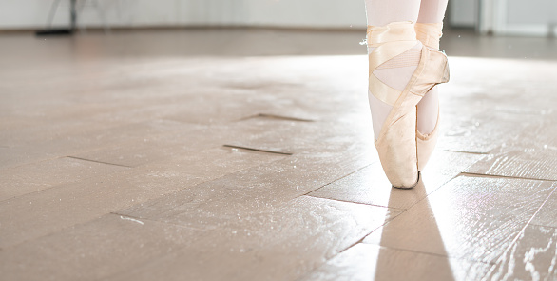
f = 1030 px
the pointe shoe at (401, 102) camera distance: 179.6cm
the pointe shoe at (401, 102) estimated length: 29.0cm
